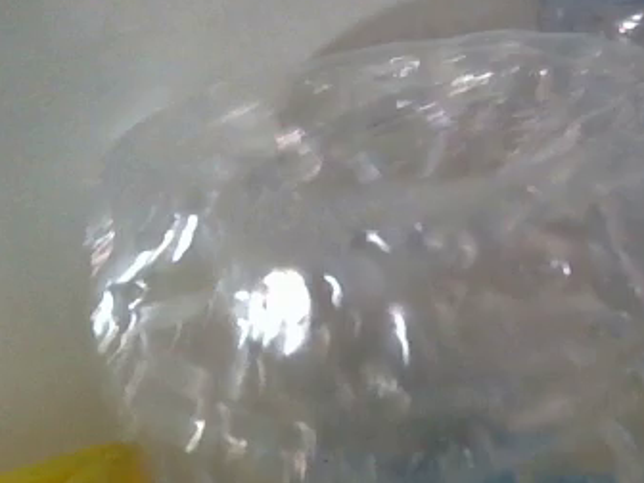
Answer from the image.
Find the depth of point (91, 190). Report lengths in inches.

3.7 in

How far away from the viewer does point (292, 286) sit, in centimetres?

8.6 cm

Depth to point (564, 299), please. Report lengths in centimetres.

8.1 cm

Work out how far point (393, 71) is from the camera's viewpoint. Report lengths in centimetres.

9.7 cm

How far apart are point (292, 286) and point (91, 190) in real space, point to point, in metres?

0.027 m

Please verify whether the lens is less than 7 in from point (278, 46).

yes

